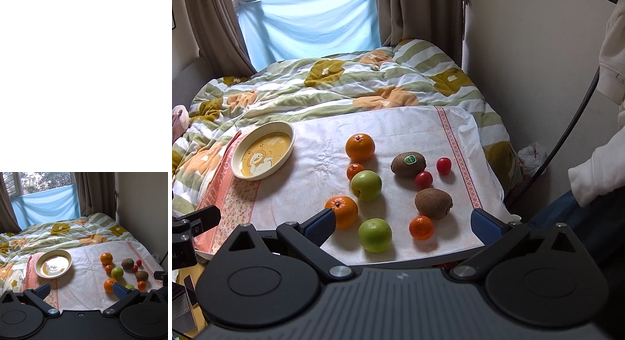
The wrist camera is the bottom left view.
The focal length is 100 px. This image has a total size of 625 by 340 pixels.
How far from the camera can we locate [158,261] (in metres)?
0.78

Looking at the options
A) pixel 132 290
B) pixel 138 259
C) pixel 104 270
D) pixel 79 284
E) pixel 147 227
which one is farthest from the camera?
pixel 147 227

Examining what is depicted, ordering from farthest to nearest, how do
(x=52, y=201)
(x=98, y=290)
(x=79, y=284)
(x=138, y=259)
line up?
(x=52, y=201), (x=138, y=259), (x=79, y=284), (x=98, y=290)

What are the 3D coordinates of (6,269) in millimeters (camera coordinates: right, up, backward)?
(-775, -118, -722)

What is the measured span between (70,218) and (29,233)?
0.77m

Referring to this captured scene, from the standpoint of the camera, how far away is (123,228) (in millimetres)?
1045

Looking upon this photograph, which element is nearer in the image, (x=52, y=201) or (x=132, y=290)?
(x=132, y=290)

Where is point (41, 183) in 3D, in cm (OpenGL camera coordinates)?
(-67.6, 119.2, -112.6)

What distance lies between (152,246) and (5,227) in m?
2.18

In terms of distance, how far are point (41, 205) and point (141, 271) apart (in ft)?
5.48

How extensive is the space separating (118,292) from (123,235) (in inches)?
36.97

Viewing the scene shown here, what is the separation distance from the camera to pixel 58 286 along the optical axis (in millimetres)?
384

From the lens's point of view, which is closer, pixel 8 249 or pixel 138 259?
pixel 138 259

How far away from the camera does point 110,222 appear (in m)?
1.18

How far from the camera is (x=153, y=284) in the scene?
0.35 m

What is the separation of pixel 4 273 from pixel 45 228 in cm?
78.4

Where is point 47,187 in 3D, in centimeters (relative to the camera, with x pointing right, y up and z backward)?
(-57.5, 113.0, -120.0)

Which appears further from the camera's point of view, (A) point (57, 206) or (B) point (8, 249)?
(A) point (57, 206)

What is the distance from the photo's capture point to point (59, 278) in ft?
1.36

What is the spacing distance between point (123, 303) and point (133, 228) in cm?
134.4

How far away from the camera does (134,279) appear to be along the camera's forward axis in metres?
0.38

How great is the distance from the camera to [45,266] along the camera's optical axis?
1.538 feet

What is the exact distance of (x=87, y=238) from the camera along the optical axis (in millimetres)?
968
